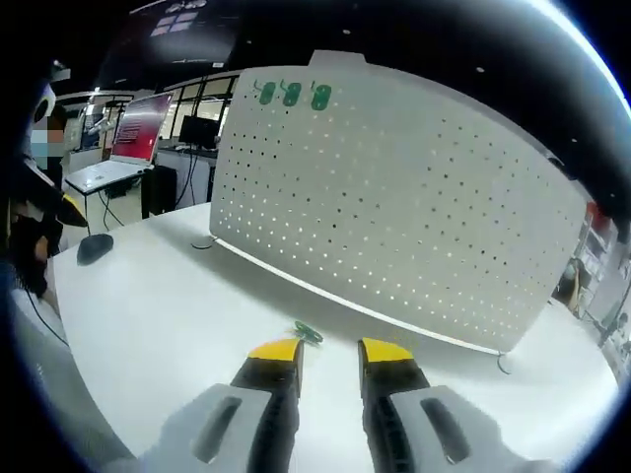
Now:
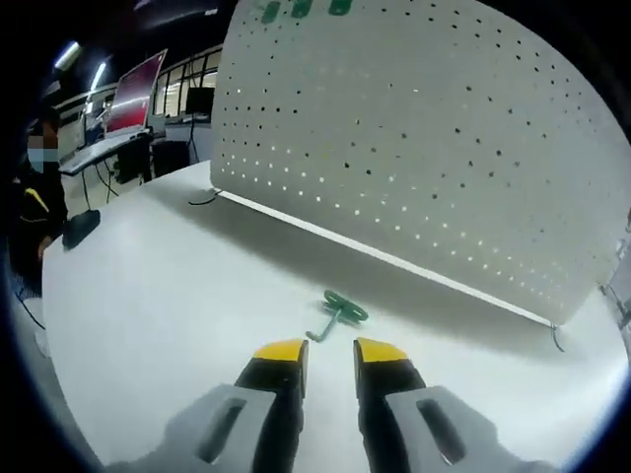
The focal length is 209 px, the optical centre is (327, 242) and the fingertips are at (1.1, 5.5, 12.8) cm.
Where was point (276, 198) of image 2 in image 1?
[263, 253]
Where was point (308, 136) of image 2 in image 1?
[291, 207]
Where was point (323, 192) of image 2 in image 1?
[300, 252]
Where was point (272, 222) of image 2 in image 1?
[259, 270]
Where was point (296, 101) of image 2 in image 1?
[286, 177]
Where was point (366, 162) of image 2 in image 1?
[342, 229]
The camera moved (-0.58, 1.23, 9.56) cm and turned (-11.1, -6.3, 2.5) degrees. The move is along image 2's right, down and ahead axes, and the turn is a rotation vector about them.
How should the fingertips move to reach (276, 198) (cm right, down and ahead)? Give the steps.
In image 1: (263, 253)
Lens distortion: too large to triangulate
Depth: about 28.4 cm
Right of the camera: about -7.2 cm
Down from the camera: about -6.1 cm
From the fingertips = (right, down, depth) - fingertips = (-7.2, -6.1, 28.4) - (1.1, 5.5, 12.8) = (-8.3, -11.6, 15.6) cm
Is that point where the fingertips would close? no
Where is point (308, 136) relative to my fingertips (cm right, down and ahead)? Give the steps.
In image 1: (291, 207)
Lens distortion: too large to triangulate
Depth: about 22.3 cm
Right of the camera: about -2.3 cm
Down from the camera: about -12.5 cm
From the fingertips = (right, down, depth) - fingertips = (-2.3, -12.5, 22.3) - (1.1, 5.5, 12.8) = (-3.4, -18.0, 9.5) cm
Is that point where the fingertips would close? no
